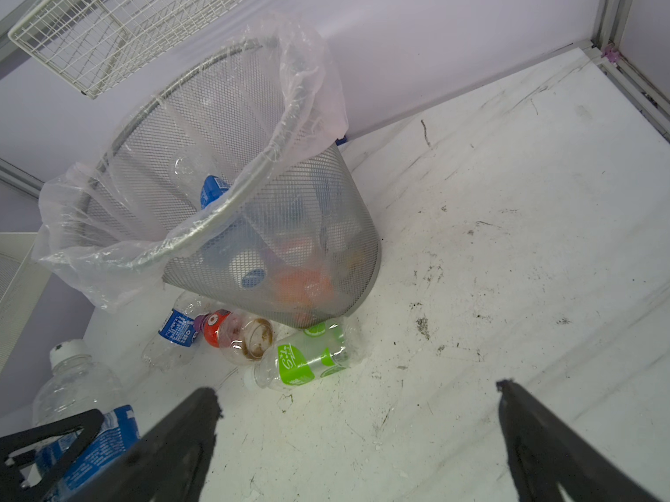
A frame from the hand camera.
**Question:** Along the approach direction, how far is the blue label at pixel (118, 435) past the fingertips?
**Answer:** 0.113 metres

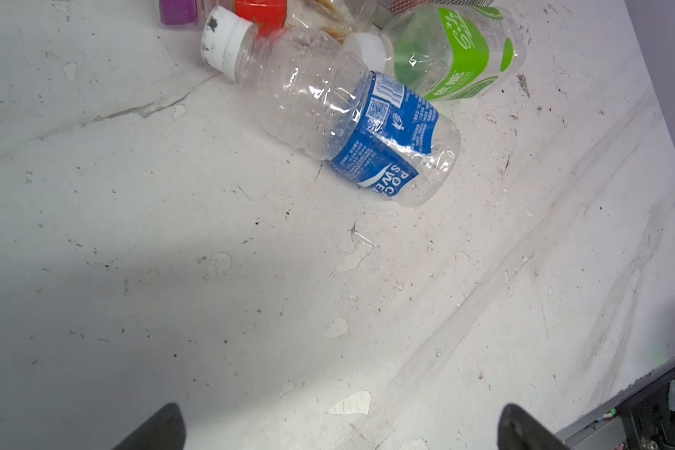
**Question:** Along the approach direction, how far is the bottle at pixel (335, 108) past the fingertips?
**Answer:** 0.130 metres

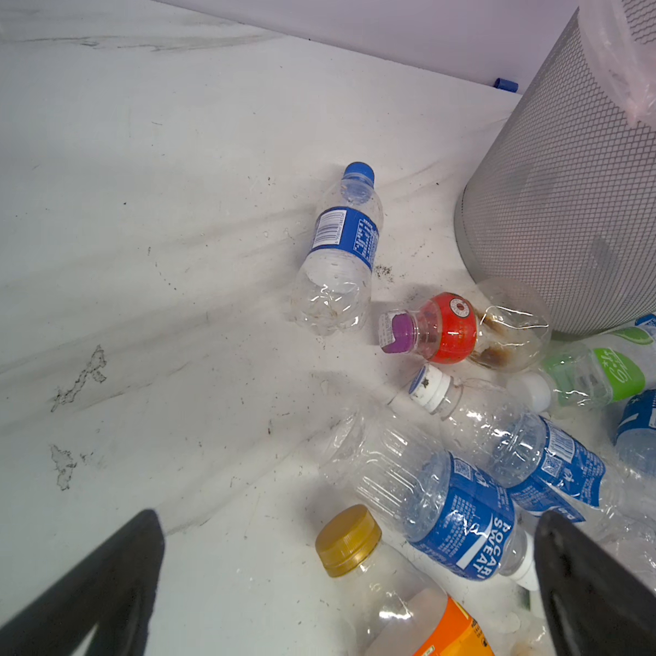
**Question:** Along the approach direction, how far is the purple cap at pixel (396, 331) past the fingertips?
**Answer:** 0.196 metres

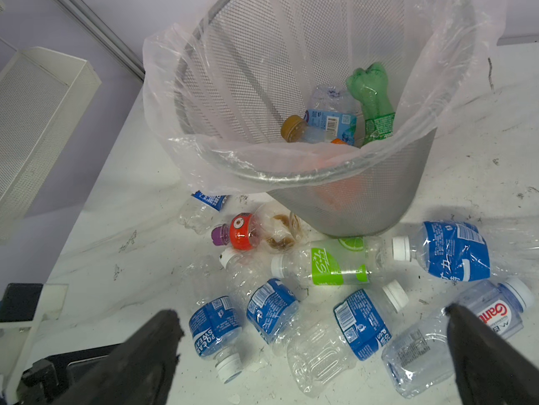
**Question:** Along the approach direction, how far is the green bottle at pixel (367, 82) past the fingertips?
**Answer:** 0.311 metres

